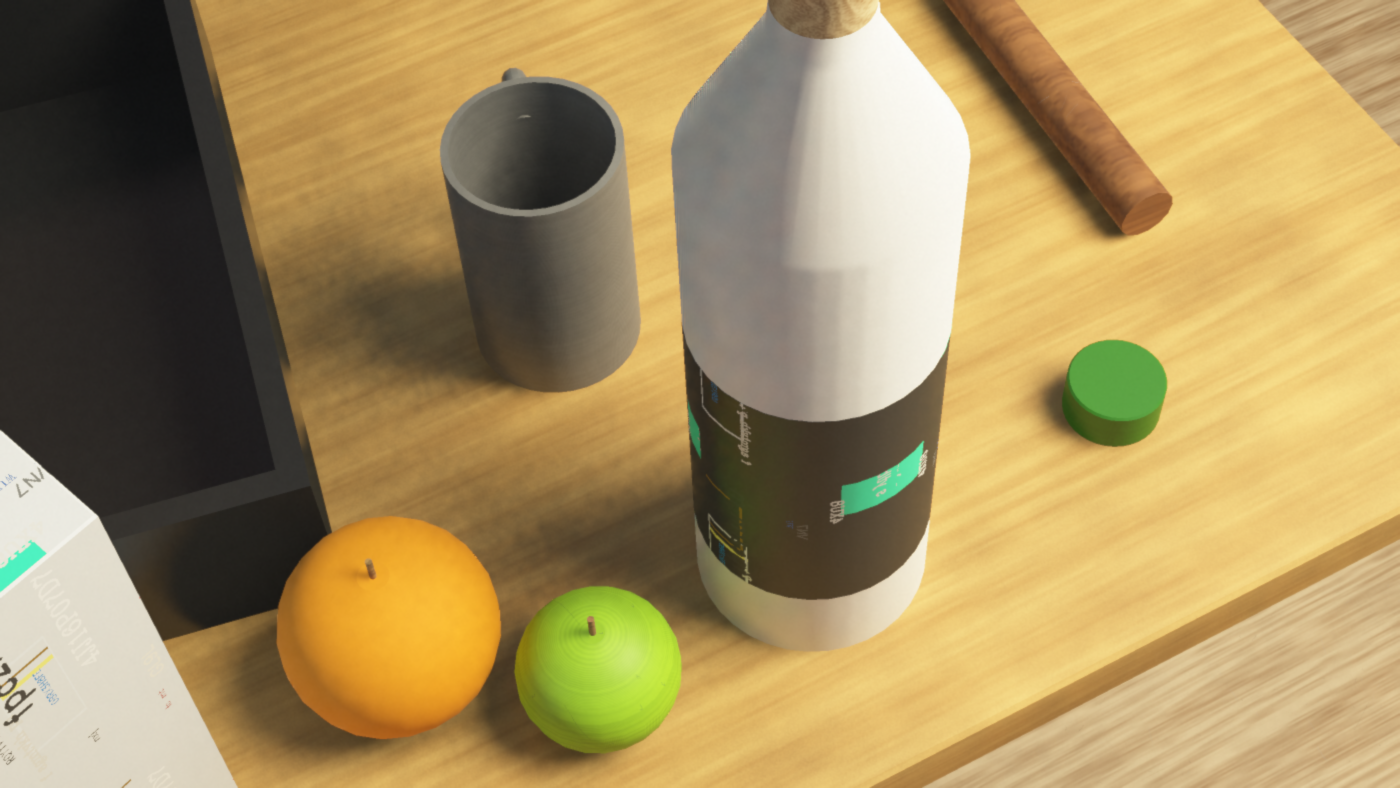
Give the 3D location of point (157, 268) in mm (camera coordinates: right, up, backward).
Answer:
(-231, 53, -899)

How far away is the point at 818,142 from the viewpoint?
1.904 ft

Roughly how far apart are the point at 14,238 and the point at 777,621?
0.382 m

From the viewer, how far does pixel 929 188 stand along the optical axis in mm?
600

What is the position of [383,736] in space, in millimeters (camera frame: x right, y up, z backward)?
(-112, -121, -746)

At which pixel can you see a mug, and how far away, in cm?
[550,259], 78.8 cm

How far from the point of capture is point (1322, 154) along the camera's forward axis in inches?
36.15

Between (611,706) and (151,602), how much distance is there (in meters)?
0.180

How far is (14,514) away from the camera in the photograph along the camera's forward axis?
0.599 metres

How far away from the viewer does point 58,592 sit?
60.4 centimetres

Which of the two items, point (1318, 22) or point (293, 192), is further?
point (1318, 22)

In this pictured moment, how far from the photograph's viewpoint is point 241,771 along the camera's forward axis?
0.770 m

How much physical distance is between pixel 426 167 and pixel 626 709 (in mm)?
303

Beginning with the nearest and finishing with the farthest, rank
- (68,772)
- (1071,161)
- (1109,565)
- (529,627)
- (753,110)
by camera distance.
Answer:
(753,110) → (68,772) → (529,627) → (1109,565) → (1071,161)

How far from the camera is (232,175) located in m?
0.833

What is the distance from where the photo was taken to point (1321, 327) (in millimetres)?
866

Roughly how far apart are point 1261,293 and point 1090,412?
10.9cm

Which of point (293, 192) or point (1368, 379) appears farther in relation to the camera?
point (293, 192)
